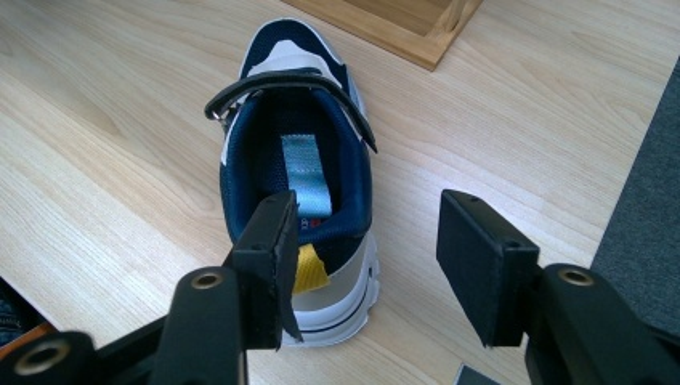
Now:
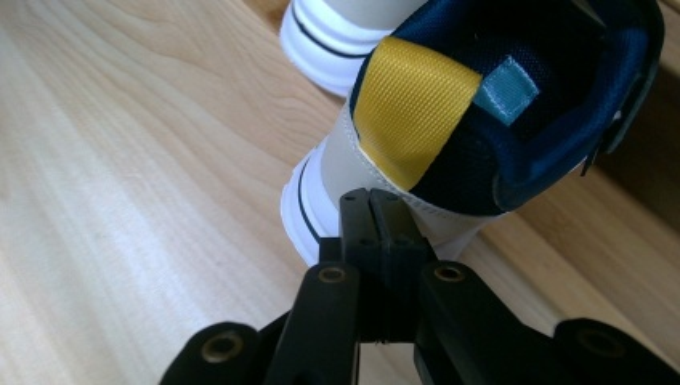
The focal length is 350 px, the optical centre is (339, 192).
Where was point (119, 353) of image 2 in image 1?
[102, 106]
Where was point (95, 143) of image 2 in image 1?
[62, 19]
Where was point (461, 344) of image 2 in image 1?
on the gripper
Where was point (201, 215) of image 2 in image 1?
[137, 37]
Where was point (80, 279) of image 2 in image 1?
[71, 81]
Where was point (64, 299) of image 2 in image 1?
[63, 91]
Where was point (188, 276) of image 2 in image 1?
[135, 64]
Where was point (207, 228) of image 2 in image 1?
[142, 42]
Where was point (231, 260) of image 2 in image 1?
[159, 52]
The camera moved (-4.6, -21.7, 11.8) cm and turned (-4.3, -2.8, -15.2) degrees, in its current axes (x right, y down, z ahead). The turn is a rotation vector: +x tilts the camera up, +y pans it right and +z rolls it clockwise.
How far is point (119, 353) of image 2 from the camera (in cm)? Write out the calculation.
Match in image 1: (102, 106)
Lens distortion: small
Corrected for the turn = (102, 106) rotated by (4.3, 2.8, 15.2) degrees = (154, 23)
Parallax in y = 23 − 353 = -330 px
Pixels from centre = 23 − 192 = -169 px
Depth = (focal length × move down − pixels from centre × move ahead) / parallax = (350 × (-21.7) − (-169) × 11.8) / (-330) = (-7595 − (-1994.2)) / (-330) = -5600.8 / (-330) = 17.0 cm
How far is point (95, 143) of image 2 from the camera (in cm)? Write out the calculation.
Match in image 1: (62, 19)
Lens distortion: small
Corrected for the turn = (62, 19) rotated by (4.3, 2.8, 15.2) degrees = (135, -75)
Parallax in y = -75 − 143 = -218 px
Pixels from centre = -75 − 192 = -267 px
Depth = (focal length × move down − pixels from centre × move ahead) / parallax = (350 × (-21.7) − (-267) × 11.8) / (-218) = (-7595 − (-3150.6)) / (-218) = -4444.4 / (-218) = 20.4 cm
